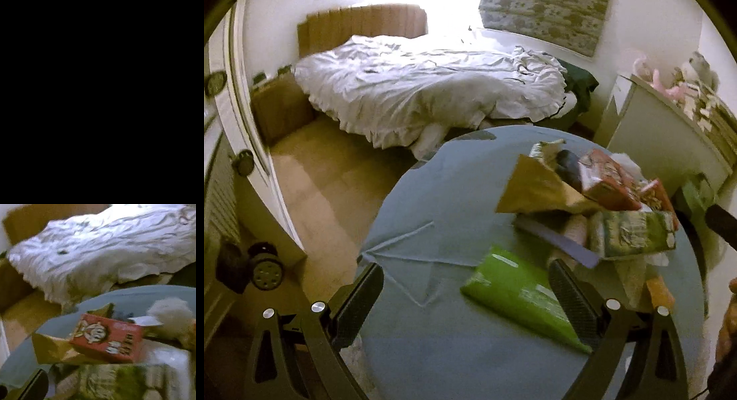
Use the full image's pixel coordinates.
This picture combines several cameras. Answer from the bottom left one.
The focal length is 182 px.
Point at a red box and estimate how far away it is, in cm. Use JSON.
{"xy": [107, 342], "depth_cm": 22.5}
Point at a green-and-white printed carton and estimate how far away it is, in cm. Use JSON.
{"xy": [127, 385], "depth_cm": 18.1}
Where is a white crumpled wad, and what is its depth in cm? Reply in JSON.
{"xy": [172, 311], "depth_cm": 25.6}
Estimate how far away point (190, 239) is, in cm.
80.6
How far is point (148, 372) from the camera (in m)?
0.175
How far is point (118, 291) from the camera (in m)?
0.428
